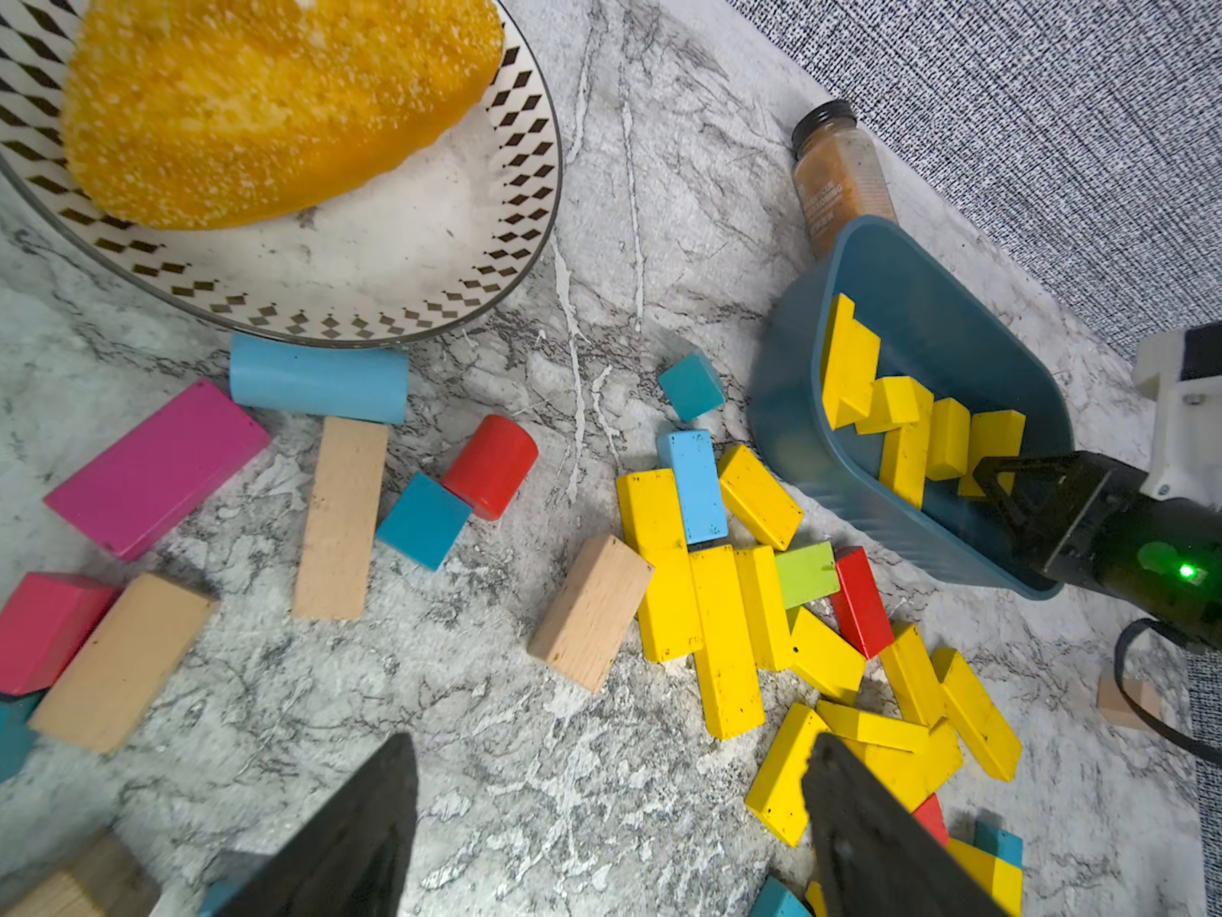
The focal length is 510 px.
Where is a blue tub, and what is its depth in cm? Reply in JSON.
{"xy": [946, 345], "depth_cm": 37.0}
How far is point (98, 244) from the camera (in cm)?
16.2
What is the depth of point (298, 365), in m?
0.19
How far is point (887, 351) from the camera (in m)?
0.38
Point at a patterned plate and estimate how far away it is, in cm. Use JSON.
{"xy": [386, 265], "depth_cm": 22.9}
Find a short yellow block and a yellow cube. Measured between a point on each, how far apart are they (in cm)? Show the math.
Short yellow block: pixel (758, 498), depth ≈ 29.3 cm
Yellow cube: pixel (951, 415), depth ≈ 35.8 cm
Gap across the image ≈ 16.3 cm
Depth gap = 35.8 − 29.3 = 6.5 cm
Distance = √(gap across the image² + depth gap²) = √(16.3² + 6.5²) = 17.5 cm
